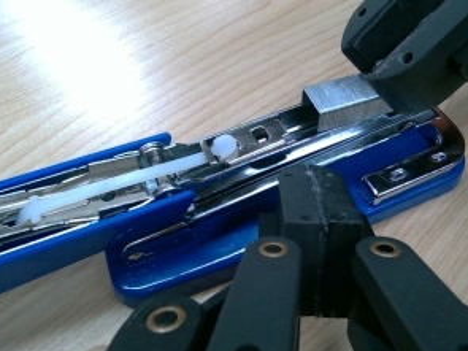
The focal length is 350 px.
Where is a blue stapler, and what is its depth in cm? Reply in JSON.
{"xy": [157, 202], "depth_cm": 9.0}
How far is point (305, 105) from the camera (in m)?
0.111
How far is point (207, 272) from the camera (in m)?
0.104
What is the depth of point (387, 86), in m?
0.093
